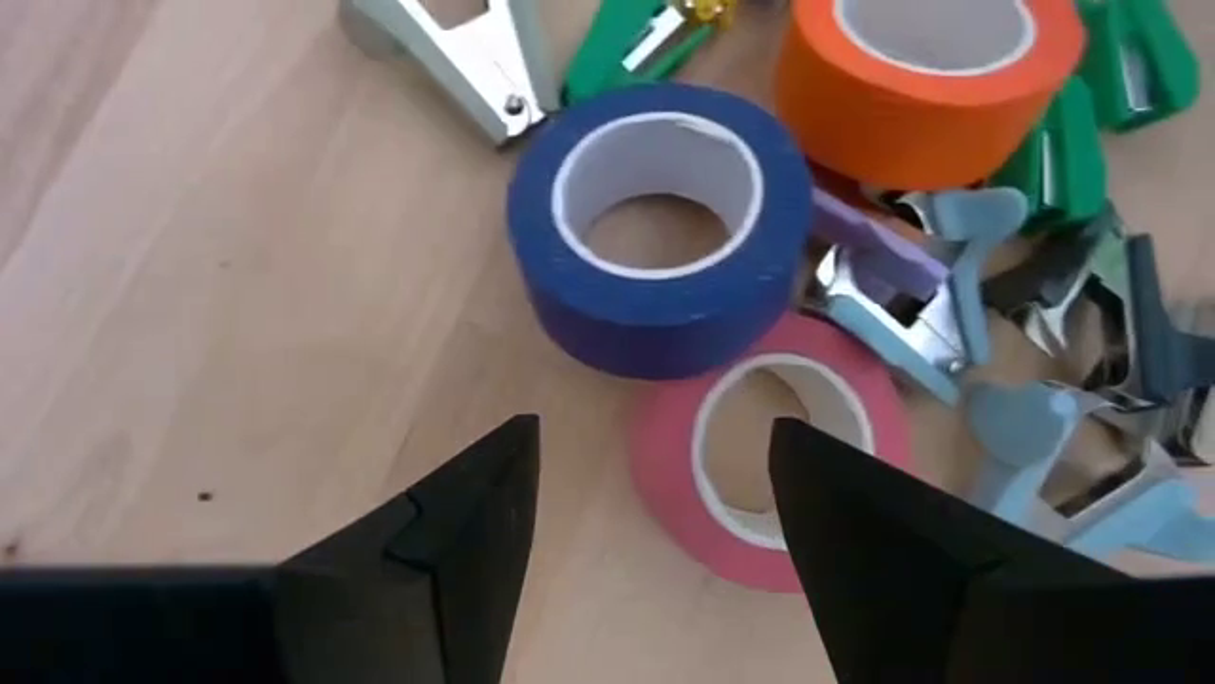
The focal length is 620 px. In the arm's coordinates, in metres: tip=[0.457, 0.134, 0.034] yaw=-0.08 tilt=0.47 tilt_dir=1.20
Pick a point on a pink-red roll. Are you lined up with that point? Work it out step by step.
Pink-red roll: at (669, 470)
Where the gripper would land: (638, 440)
Gap right in the image ≈ 0.006 m
Gap up in the image ≈ -0.006 m
Image right, in the arm's axes = (cos(yaw), sin(yaw)) = (cos(-0.08), sin(-0.08)) = (0.997, -0.080)
Image up, in the arm's axes = (-sin(yaw), cos(yaw)) = (0.080, 0.997)
Move = gap right * image right + gap up * image up = 0.006 * (0.997, -0.080) + (-0.006) * (0.080, 0.997) = (0.006, -0.006) m
Target = tip + move = (0.457, 0.134) + (0.006, -0.006) = (0.463, 0.128) m
Length of the move = sqrt(0.006^2 + (-0.006)^2) = 0.008 m
Lined up (within 0.02 m)? 0.008 < 0.02, so yes
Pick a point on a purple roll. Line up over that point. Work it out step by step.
Purple roll: at (661, 217)
Where the gripper would land: (638, 440)
Gap right in the image ≈ 0.010 m
Gap up in the image ≈ 0.055 m
Image right, in the arm's axes = (cos(yaw), sin(yaw)) = (cos(-0.08), sin(-0.08)) = (0.997, -0.080)
Image up, in the arm's axes = (-sin(yaw), cos(yaw)) = (0.080, 0.997)
Move = gap right * image right + gap up * image up = 0.010 * (0.997, -0.080) + 0.055 * (0.080, 0.997) = (0.014, 0.054) m
Target = tip + move = (0.457, 0.134) + (0.014, 0.054) = (0.471, 0.188) m
Length of the move = sqrt(0.014^2 + 0.054^2) = 0.056 m
Lined up before moving (within 0.02 m)? 0.056 >= 0.02, so no
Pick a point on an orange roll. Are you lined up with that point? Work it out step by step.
Orange roll: at (933, 76)
Where the gripper would land: (638, 440)
Gap right in the image ≈ 0.056 m
Gap up in the image ≈ 0.075 m
Image right, in the arm's axes = (cos(yaw), sin(yaw)) = (cos(-0.08), sin(-0.08)) = (0.997, -0.080)
Image up, in the arm's axes = (-sin(yaw), cos(yaw)) = (0.080, 0.997)
Move = gap right * image right + gap up * image up = 0.056 * (0.997, -0.080) + 0.075 * (0.080, 0.997) = (0.062, 0.070) m
Target = tip + move = (0.457, 0.134) + (0.062, 0.070) = (0.519, 0.204) m
Length of the move = sqrt(0.062^2 + 0.070^2) = 0.094 m
Lined up (within 0.02 m)? 0.094 >= 0.02, so no
